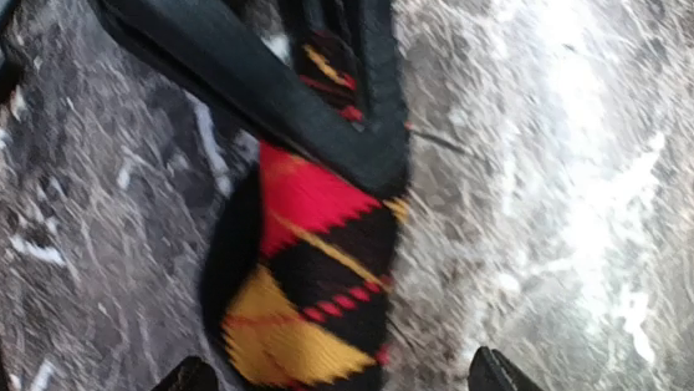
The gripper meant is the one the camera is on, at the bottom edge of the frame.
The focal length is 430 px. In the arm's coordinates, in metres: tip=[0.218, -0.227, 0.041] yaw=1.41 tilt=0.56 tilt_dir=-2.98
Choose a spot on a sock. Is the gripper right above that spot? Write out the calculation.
Sock: at (296, 287)
Where the gripper would land: (344, 378)
Gap right in the image ≈ -0.010 m
Gap up in the image ≈ 0.024 m
Image right, in the arm's axes = (cos(yaw), sin(yaw)) = (cos(1.41), sin(1.41)) = (0.160, 0.987)
Image up, in the arm's axes = (-sin(yaw), cos(yaw)) = (-0.987, 0.160)
Move = gap right * image right + gap up * image up = -0.010 * (0.160, 0.987) + 0.024 * (-0.987, 0.160) = (-0.025, -0.006) m
New position = tip + move = (0.218, -0.227) + (-0.025, -0.006) = (0.193, -0.233) m
Length of the move = sqrt((-0.025)^2 + (-0.006)^2) = 0.026 m
Lined up (within 0.02 m)? 0.026 >= 0.02, so no
